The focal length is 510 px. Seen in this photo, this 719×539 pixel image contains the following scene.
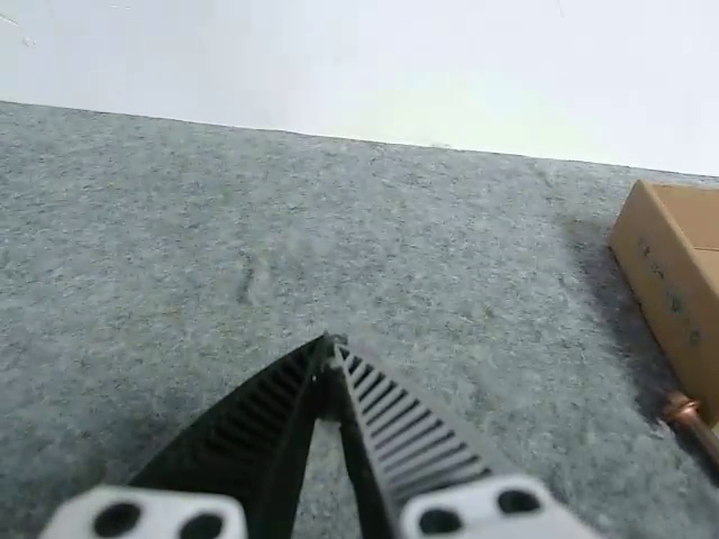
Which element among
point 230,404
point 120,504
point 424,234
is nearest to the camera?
point 120,504

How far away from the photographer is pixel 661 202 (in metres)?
0.309

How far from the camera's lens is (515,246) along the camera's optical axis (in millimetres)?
356

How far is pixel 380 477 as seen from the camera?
0.083 meters

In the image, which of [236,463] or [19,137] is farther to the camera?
[19,137]

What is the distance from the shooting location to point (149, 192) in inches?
14.92

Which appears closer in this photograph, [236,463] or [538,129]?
[236,463]

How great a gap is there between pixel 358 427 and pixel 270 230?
0.881ft

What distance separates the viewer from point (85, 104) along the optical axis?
1.555 feet

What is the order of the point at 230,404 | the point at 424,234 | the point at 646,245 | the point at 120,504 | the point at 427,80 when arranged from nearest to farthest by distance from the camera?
the point at 120,504 < the point at 230,404 < the point at 646,245 < the point at 424,234 < the point at 427,80

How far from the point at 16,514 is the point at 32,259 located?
0.554ft

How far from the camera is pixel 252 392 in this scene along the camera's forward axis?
10.6cm

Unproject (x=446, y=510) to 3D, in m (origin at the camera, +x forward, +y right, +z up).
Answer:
(0.072, 0.012, -0.034)

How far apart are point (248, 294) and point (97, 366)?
0.087 m

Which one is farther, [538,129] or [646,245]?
[538,129]

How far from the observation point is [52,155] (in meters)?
0.411

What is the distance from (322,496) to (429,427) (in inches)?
5.33

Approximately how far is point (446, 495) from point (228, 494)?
33mm

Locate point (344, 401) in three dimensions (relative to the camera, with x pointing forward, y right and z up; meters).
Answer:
(0.108, -0.003, -0.028)

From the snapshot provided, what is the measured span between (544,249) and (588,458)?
161 millimetres

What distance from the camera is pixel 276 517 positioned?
83mm

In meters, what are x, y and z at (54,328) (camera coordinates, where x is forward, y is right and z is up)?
(0.272, -0.163, -0.031)

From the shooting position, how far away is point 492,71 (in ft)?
1.370
